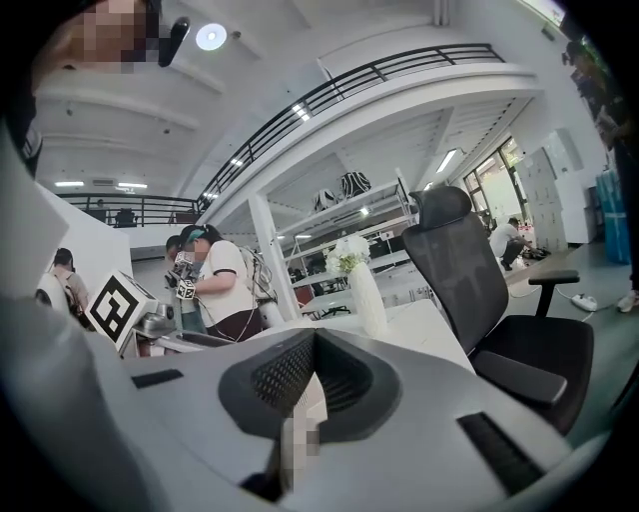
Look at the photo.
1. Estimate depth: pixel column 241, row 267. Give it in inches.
34.0 inches
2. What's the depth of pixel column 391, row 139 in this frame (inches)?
80.9 inches
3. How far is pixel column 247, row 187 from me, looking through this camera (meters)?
2.301 meters
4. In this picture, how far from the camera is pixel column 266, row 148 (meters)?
2.446 meters
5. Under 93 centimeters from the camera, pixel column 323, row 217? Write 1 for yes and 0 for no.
0
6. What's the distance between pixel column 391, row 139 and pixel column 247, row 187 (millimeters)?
2611 millimeters
